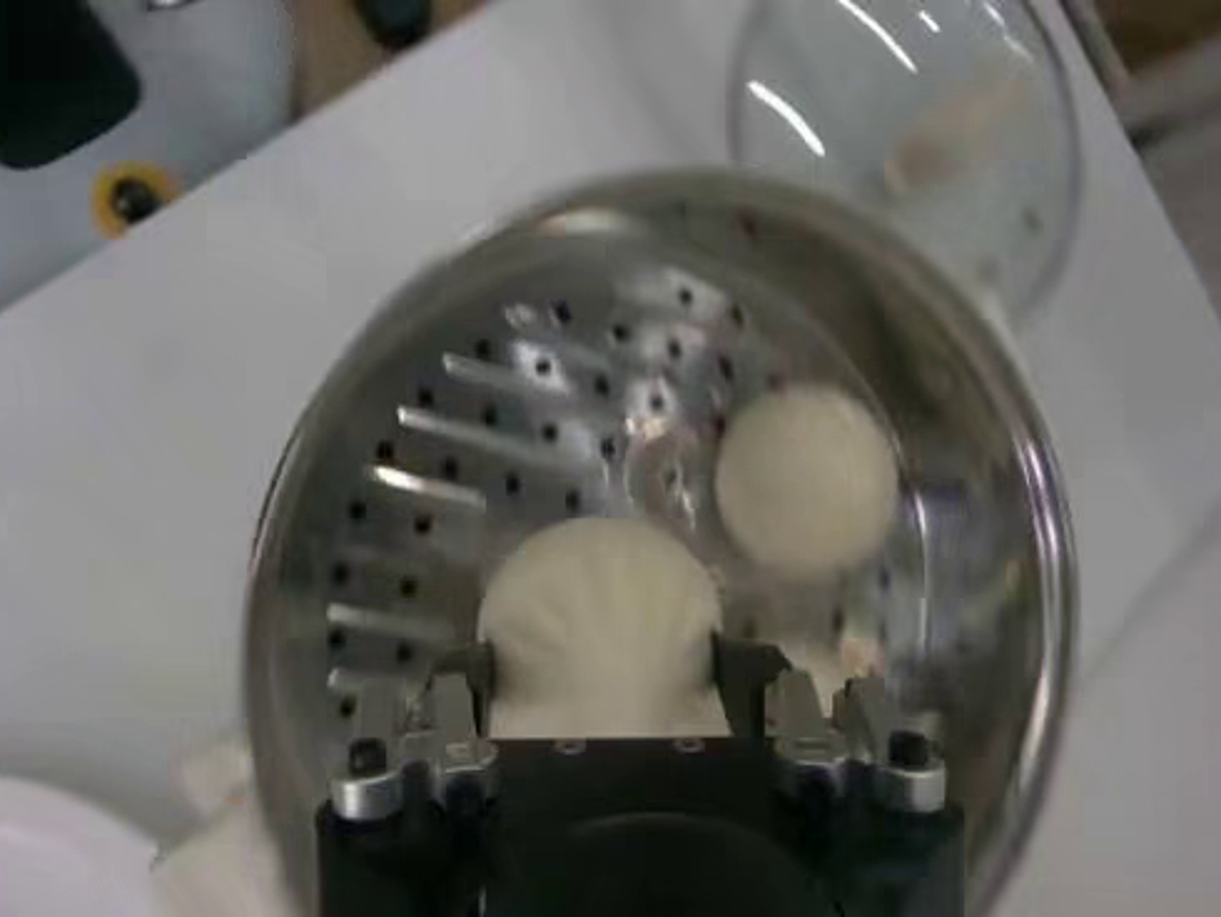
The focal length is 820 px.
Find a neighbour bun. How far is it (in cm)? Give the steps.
Pixel: (806, 482)
Opposite edges: (806, 384), (806, 581)
Apparent size = 581 - 384 = 197 px
Physical size: about 8.1 cm
Depth = focal length * physical size / apparent size = 820 * 8.1 / 197 = 33.7 cm
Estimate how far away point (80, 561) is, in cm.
39.5
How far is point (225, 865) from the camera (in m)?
0.233
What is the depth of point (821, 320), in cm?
34.0
